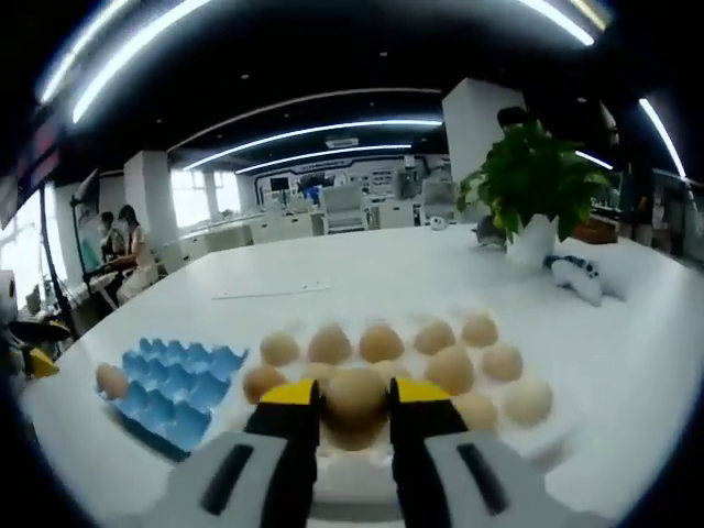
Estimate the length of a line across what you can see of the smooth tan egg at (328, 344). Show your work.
Physical size ≈ 4.0 cm
Endpoints: (309, 344), (350, 344)
Apparent size = 350 − 309 = 41 px
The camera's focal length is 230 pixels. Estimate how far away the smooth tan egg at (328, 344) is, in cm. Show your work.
Distance from the camera = focal length × physical size / apparent size = 230 × 4.0 / 41 = 22.4 cm
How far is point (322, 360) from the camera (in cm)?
20.3
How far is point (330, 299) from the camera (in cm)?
40.5
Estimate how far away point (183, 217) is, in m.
4.097
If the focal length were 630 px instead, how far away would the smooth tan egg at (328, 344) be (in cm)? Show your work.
Distance from the camera = focal length × physical size / apparent size = 630 × 4.0 / 41 = 61.5 cm
